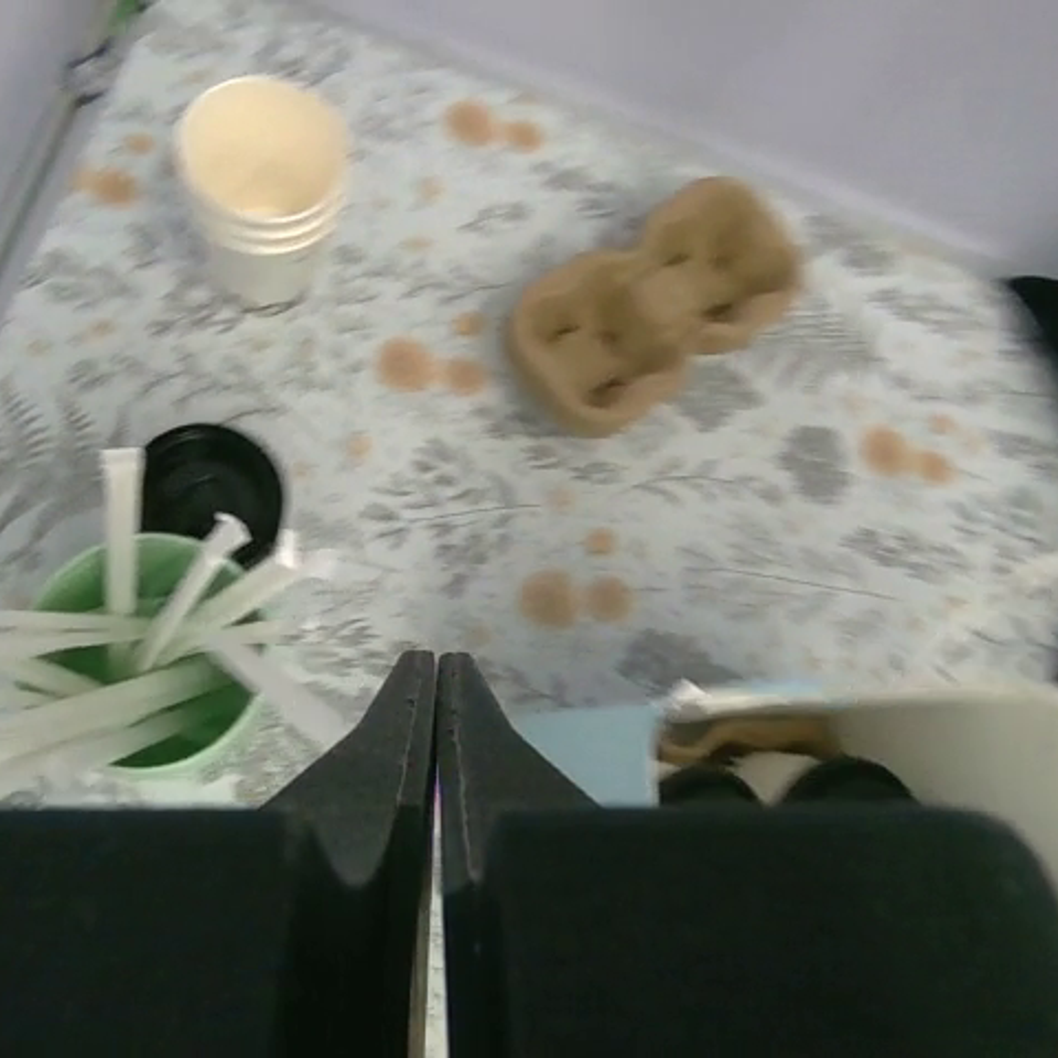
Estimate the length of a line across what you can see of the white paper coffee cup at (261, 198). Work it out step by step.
Actual size ≈ 12.6 cm
Opposite edges: (261, 78), (261, 305)
Size in pixels = 305 − 78 = 227 px
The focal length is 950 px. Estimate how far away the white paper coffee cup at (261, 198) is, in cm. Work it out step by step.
Distance from the camera = focal length × actual size / size in pixels = 950 × 12.6 / 227 = 52.7 cm
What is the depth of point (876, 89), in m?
0.646
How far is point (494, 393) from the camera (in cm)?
64.3
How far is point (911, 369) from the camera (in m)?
0.722
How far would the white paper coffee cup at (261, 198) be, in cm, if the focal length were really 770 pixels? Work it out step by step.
Distance from the camera = focal length × actual size / size in pixels = 770 × 12.6 / 227 = 42.7 cm
